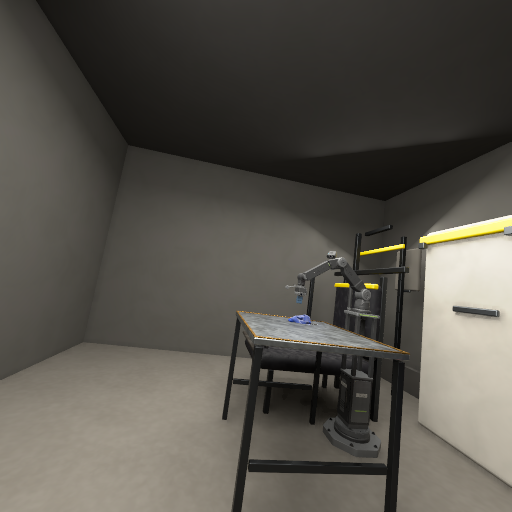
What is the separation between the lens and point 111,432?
144.0cm

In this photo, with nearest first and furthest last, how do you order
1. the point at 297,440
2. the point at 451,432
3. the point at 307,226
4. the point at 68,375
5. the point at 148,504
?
the point at 148,504 < the point at 297,440 < the point at 451,432 < the point at 68,375 < the point at 307,226

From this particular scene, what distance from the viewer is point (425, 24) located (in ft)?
4.727

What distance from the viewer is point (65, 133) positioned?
2100 mm

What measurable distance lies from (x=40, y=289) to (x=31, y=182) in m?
0.926

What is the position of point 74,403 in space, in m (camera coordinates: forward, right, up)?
(1.680, -1.285, -1.044)

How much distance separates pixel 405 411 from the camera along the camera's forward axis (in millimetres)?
2326

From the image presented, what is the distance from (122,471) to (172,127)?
307.0 centimetres

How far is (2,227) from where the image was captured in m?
1.649

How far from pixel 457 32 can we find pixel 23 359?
399.5 centimetres

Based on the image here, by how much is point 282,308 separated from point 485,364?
2179 millimetres

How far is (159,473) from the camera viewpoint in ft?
3.920

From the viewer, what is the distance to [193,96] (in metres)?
2.276

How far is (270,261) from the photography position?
3.516 metres

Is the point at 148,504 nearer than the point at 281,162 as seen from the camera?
Yes

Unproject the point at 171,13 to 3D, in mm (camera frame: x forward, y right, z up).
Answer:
(1581, -563, 1616)

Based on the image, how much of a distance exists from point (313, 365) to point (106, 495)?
4.793 feet

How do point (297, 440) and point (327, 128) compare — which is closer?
point (297, 440)

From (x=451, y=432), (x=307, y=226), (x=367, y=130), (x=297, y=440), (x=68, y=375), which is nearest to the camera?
(x=297, y=440)

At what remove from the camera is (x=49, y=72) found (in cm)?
182.7

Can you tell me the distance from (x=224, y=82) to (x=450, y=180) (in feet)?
9.106

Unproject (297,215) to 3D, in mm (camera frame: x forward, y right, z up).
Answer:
(3664, 641, 625)
